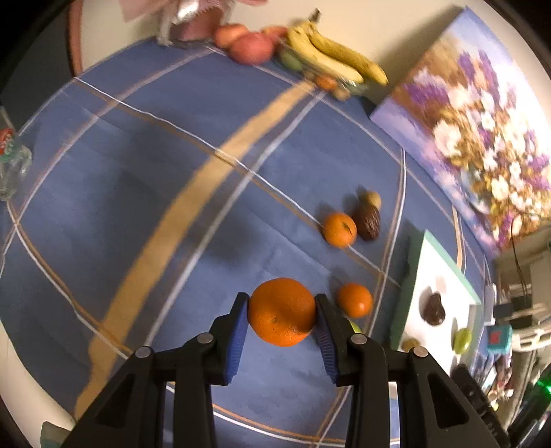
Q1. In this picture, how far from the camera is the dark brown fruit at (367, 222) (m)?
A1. The distance from the camera to the dark brown fruit at (367, 222) is 0.220 meters.

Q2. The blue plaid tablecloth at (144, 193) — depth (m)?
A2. Measured from the camera, the blue plaid tablecloth at (144, 193) is 0.167 meters away.

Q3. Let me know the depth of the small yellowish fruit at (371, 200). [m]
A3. The depth of the small yellowish fruit at (371, 200) is 0.240 meters.

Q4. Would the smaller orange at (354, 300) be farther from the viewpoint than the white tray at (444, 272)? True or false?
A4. False.

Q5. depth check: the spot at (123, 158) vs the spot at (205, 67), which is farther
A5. Between the spot at (123, 158) and the spot at (205, 67), the greater distance from the camera belongs to the spot at (205, 67).

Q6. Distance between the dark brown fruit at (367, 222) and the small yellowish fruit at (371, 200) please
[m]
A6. As the crow flies, the dark brown fruit at (367, 222) to the small yellowish fruit at (371, 200) is 0.040 meters.

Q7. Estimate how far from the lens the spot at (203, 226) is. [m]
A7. The spot at (203, 226) sits 0.179 meters from the camera.

